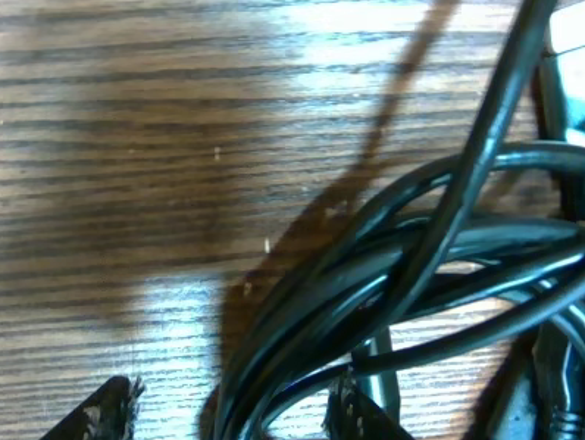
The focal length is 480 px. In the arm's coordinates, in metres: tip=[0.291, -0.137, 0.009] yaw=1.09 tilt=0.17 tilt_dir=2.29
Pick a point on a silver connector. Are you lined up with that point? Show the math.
Silver connector: pixel (572, 34)
Where the gripper would land: (234, 394)
Error right in the picture ≈ 0.068 m
Error up in the picture ≈ 0.071 m
Picture right, in the arm's axes = (cos(yaw), sin(yaw)) = (cos(1.09), sin(1.09)) = (0.462, 0.887)
Picture up, in the arm's axes = (-sin(yaw), cos(yaw)) = (-0.887, 0.462)
Move = error right * picture right + error up * picture up = 0.068 * (0.462, 0.887) + 0.071 * (-0.887, 0.462) = (-0.032, 0.093) m
Goal = tip + move = (0.291, -0.137) + (-0.032, 0.093) = (0.259, -0.044) m
Length of the move = sqrt((-0.032)^2 + 0.093^2) = 0.098 m
Lined up (within 0.02 m)? 0.098 >= 0.02, so no
